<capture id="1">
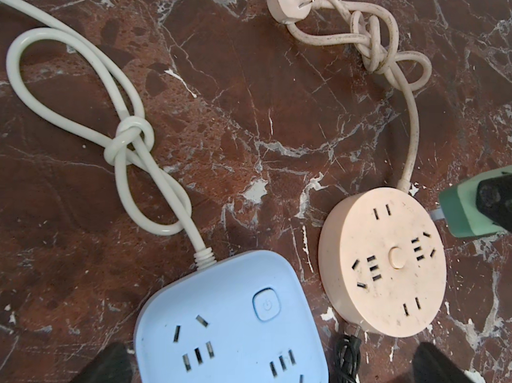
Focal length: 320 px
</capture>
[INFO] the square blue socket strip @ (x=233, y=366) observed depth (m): 0.179
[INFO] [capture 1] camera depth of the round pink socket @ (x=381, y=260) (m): 0.231
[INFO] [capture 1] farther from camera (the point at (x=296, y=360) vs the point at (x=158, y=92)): point at (x=158, y=92)
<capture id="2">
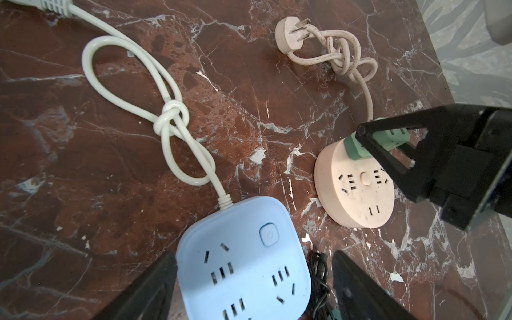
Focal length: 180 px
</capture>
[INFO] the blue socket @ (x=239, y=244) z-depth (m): 0.138
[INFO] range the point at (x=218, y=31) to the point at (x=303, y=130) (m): 0.147
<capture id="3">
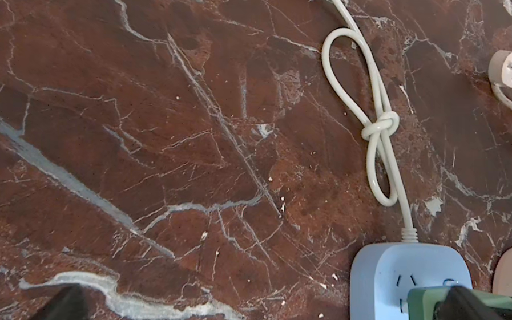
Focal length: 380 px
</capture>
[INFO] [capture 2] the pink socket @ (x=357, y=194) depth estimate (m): 0.201
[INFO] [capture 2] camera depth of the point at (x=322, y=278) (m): 0.182
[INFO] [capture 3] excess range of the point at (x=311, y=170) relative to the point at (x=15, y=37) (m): 0.077
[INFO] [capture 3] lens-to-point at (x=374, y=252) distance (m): 0.283
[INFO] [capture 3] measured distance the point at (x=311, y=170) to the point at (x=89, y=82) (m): 0.163
